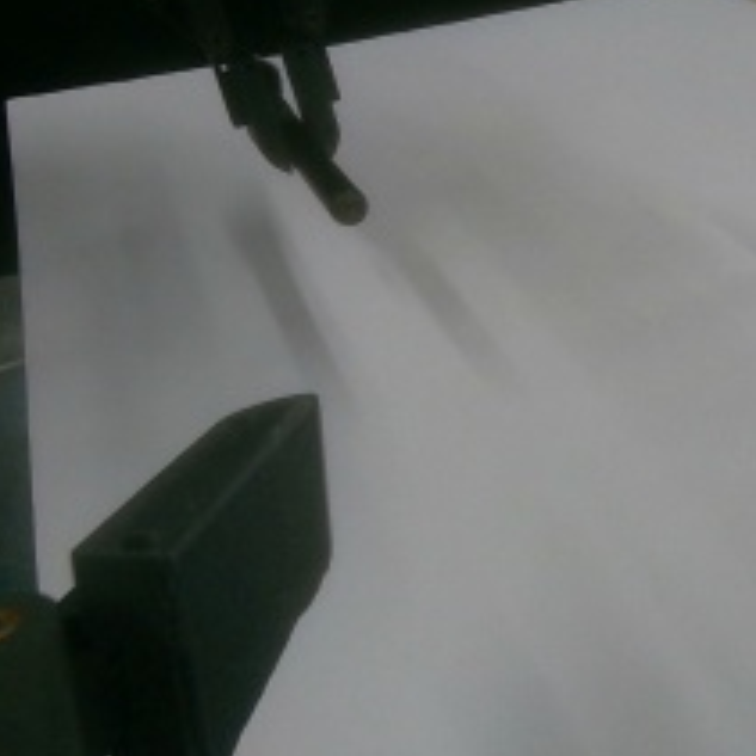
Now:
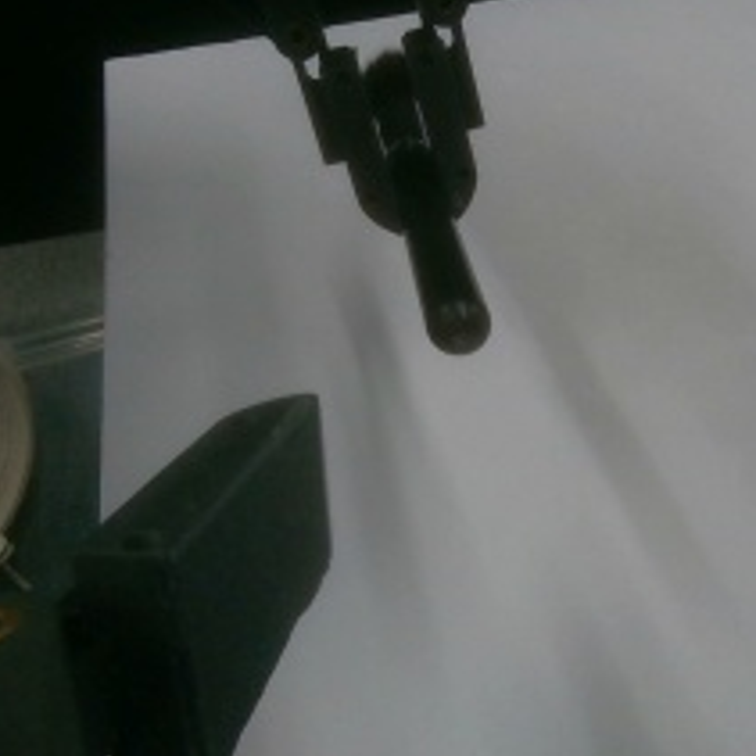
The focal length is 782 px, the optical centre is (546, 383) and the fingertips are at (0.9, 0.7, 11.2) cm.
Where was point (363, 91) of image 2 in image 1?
[260, 77]
